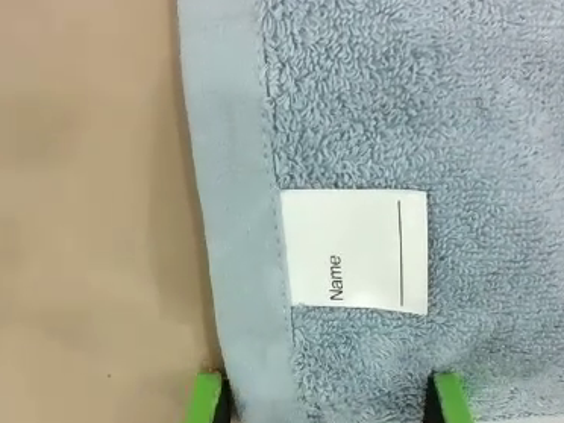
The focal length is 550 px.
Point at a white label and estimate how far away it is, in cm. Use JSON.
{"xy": [355, 243], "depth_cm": 13.1}
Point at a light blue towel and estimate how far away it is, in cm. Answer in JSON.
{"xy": [560, 61], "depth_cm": 11.0}
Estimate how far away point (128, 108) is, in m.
0.117
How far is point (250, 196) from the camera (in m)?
0.126
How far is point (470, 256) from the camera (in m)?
0.132
